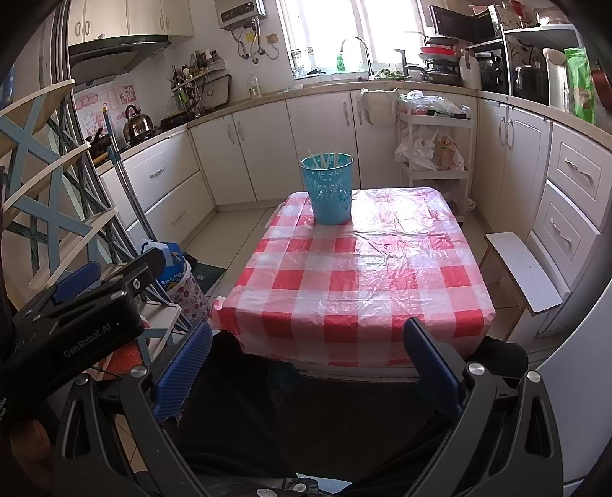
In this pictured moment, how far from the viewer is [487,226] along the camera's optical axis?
1022mm

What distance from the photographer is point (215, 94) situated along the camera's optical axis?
1.506 meters

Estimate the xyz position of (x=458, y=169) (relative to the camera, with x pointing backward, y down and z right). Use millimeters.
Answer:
(-966, -442, 773)

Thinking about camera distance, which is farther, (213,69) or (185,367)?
(213,69)

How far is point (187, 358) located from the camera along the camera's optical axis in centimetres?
8.6

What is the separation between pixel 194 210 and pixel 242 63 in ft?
4.225

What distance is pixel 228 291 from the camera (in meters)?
1.105

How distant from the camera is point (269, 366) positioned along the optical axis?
0.584 metres

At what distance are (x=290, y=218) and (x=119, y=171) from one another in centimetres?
74.5

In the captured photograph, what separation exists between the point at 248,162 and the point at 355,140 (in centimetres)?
72.0

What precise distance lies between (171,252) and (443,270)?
912mm

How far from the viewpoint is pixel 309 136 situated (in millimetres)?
1276

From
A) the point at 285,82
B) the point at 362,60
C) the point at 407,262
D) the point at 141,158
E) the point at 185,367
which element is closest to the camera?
the point at 185,367

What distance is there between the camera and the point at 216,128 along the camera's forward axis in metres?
1.326

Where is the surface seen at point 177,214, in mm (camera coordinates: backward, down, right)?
(-1363, -274, -859)

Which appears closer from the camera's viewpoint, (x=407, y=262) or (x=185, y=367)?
(x=185, y=367)

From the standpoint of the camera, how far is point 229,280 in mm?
1166

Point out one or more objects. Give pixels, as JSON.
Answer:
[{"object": "white stool", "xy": [524, 275]}]
